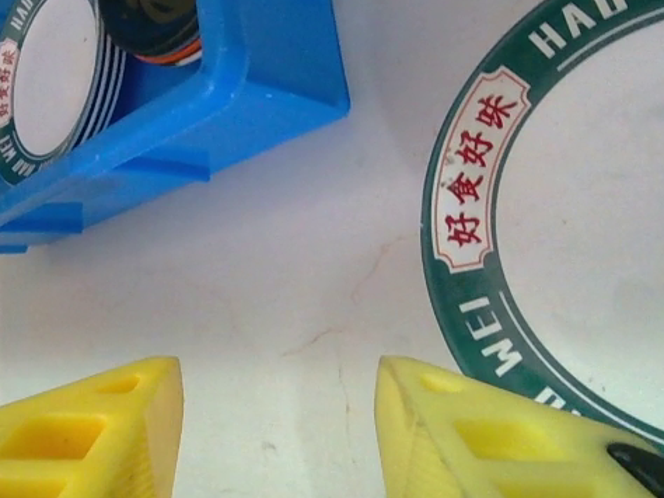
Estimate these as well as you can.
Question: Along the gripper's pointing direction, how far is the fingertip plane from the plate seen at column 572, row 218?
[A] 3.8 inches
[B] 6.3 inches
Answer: [A] 3.8 inches

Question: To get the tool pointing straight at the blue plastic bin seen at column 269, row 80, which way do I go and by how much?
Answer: 0.1 inches to the left / 0.5 inches up

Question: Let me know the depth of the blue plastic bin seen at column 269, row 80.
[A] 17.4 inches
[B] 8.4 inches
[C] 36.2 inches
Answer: [B] 8.4 inches

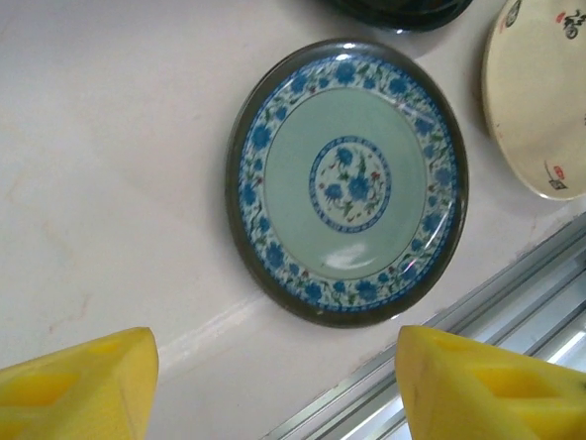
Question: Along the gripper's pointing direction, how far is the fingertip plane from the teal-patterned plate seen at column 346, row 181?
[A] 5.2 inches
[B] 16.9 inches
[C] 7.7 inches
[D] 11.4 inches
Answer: [A] 5.2 inches

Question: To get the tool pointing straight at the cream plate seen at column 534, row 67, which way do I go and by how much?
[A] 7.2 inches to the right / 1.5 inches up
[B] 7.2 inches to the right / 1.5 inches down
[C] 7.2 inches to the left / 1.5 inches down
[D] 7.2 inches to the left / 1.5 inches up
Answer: [A] 7.2 inches to the right / 1.5 inches up

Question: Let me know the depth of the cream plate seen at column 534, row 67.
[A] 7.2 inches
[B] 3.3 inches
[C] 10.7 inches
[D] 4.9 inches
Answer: [C] 10.7 inches

